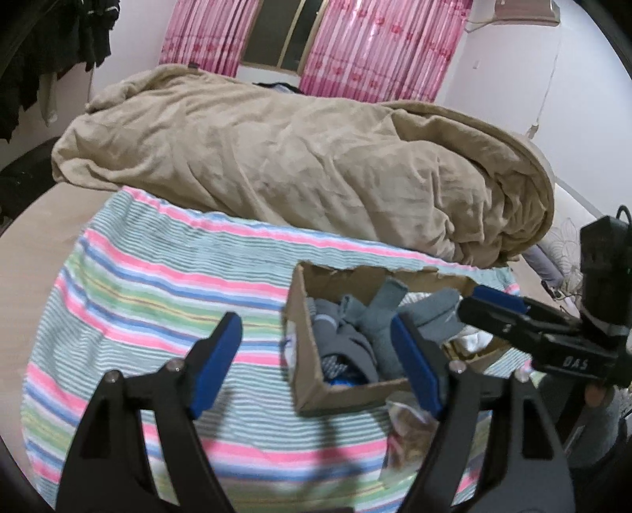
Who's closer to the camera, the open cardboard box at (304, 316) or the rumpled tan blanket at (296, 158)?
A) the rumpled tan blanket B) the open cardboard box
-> B
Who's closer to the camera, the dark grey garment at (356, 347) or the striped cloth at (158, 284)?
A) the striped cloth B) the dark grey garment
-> B
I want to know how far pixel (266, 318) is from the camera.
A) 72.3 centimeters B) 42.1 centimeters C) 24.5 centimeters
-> C
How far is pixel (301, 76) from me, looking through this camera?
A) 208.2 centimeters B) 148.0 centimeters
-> A
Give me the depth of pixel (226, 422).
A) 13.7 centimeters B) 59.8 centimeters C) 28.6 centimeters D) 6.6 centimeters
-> A
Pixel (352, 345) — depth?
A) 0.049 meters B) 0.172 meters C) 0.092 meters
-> B
